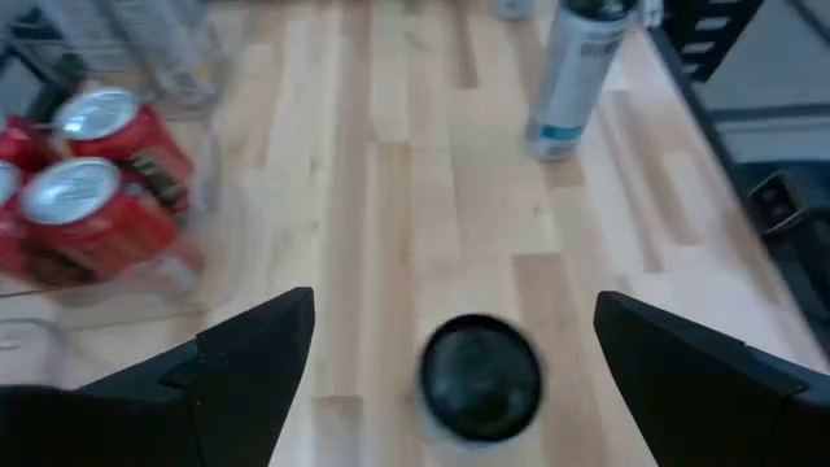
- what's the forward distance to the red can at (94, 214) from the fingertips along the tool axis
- 15.4 cm.
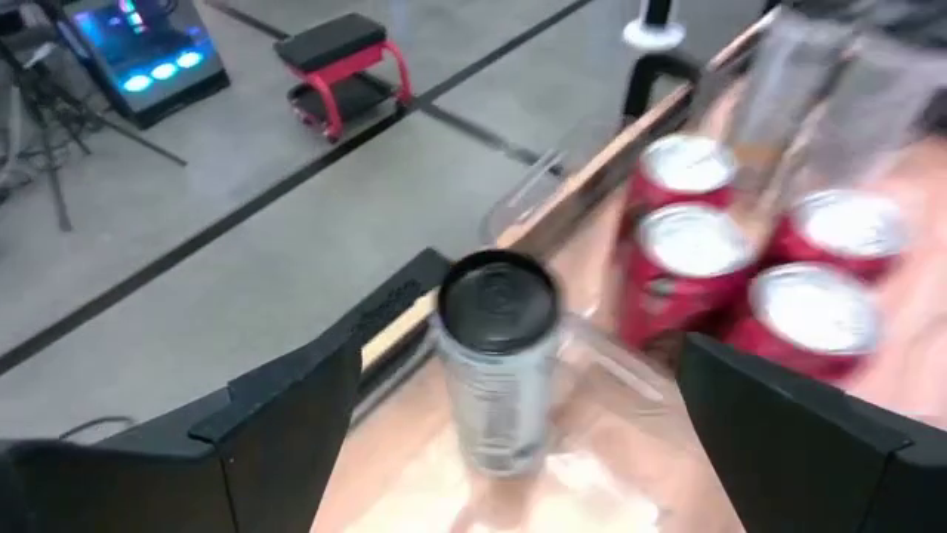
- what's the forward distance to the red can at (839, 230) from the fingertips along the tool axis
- 15.4 cm.
